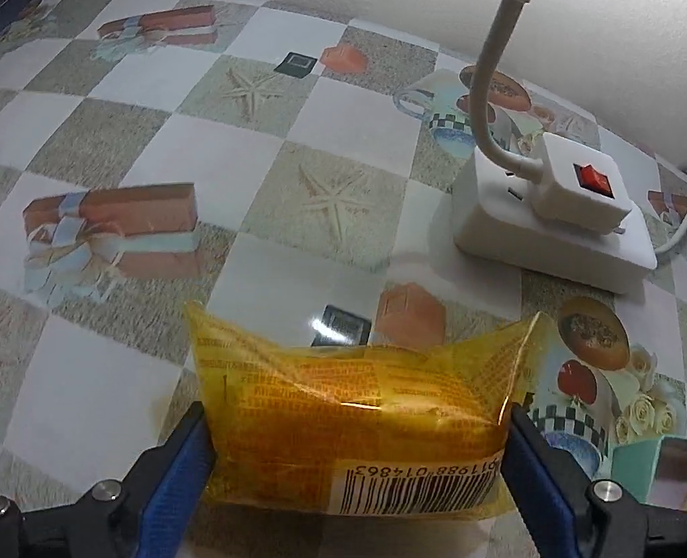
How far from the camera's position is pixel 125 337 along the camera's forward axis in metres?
0.14

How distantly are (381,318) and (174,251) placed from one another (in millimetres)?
90

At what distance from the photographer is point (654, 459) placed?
0.12 metres

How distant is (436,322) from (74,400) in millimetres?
150

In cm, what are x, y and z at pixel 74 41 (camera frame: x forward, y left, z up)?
(21.8, 19.8, 17.8)

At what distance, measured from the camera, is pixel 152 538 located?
62 millimetres

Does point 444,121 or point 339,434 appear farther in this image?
point 444,121

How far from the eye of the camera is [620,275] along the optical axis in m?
0.18

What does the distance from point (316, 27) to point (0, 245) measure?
236 millimetres

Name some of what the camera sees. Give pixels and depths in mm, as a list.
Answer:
- patterned tablecloth (85, 375): 133 mm
- yellow snack packet (354, 434): 93 mm

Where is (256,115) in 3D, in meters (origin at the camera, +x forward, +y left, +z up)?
(0.204, 0.046, 0.087)

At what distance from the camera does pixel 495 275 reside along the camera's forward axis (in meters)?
0.18

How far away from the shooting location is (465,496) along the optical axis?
0.10 metres

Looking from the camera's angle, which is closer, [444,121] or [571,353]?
[571,353]

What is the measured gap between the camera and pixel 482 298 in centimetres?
17.8

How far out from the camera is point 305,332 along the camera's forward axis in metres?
0.16

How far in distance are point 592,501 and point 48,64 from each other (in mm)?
354

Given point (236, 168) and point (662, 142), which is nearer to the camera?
point (236, 168)
